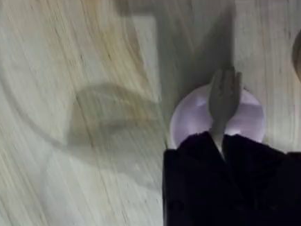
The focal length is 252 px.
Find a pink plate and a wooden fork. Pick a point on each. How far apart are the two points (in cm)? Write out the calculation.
Pink plate: pixel (252, 118), depth ≈ 21.0 cm
Wooden fork: pixel (223, 98), depth ≈ 19.6 cm
Gap in the image plane ≈ 3.2 cm
Depth gap = 21.0 − 19.6 = 1.4 cm
Straight-line distance = √(gap in the image plane² + depth gap²) = √(3.2² + 1.4²) = 3.5 cm
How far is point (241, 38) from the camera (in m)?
0.20
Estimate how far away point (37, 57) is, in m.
0.20
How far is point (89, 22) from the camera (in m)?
0.19
